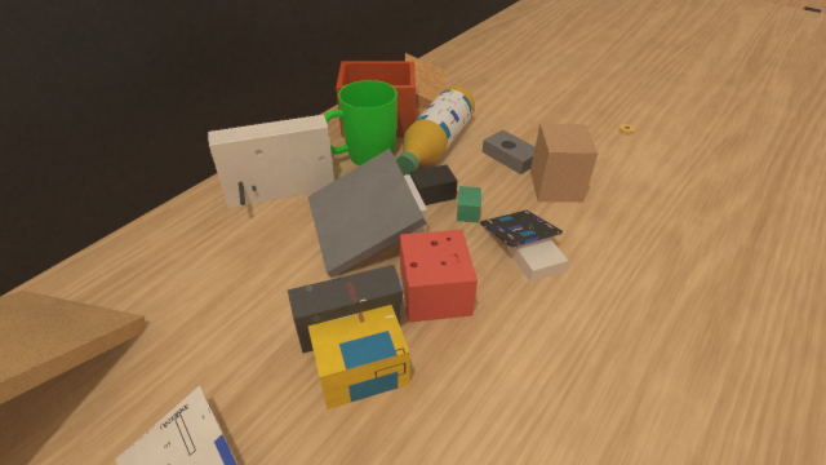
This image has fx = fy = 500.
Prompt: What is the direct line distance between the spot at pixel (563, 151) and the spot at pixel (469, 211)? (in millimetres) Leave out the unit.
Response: 138

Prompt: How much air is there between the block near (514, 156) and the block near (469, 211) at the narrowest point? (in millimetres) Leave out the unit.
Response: 93

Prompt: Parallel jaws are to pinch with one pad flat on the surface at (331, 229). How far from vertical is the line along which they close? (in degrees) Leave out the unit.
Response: 26

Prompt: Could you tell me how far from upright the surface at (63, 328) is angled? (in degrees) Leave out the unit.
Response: 57

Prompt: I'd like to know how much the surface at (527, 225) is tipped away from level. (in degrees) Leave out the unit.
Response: 21

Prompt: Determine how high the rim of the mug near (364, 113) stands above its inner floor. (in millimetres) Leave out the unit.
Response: 96

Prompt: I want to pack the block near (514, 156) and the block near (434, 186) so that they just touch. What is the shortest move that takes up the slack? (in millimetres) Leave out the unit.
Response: 95

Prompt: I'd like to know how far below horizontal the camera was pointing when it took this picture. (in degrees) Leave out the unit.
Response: 43

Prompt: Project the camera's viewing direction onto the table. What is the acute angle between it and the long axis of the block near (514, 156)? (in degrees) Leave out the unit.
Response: 42

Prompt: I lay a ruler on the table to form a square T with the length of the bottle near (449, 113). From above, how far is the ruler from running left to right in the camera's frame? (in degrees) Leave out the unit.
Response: 25

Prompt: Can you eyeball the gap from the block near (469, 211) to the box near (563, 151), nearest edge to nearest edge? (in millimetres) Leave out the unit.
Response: 79

